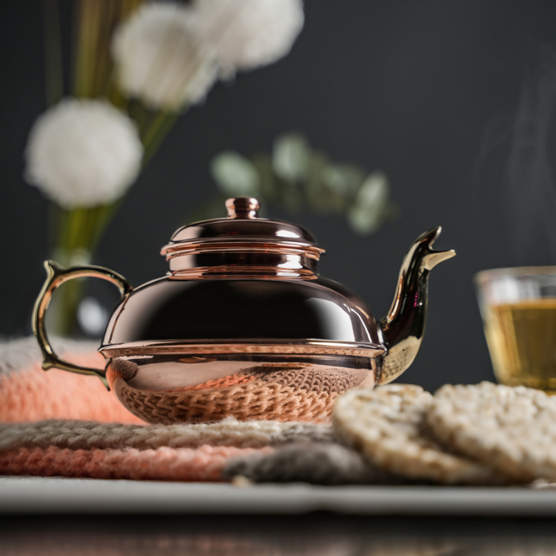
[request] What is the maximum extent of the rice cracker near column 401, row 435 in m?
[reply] Approx. 0.082 metres
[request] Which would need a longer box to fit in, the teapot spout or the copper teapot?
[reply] The copper teapot
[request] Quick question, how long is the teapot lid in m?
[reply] Approx. 0.093 metres
